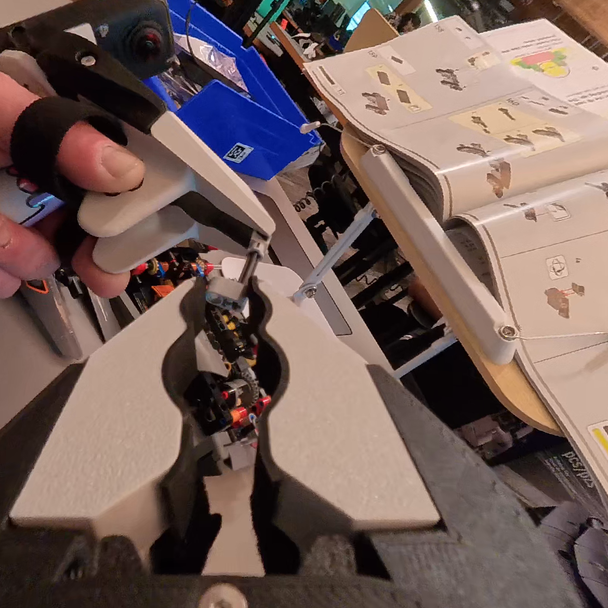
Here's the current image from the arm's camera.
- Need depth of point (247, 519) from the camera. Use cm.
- 27.0 cm
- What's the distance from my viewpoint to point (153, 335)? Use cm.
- 9.6 cm
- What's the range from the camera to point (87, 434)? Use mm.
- 69 mm
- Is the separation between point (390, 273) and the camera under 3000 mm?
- yes
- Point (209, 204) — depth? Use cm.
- 18.9 cm
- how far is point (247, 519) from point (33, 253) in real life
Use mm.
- 212 mm
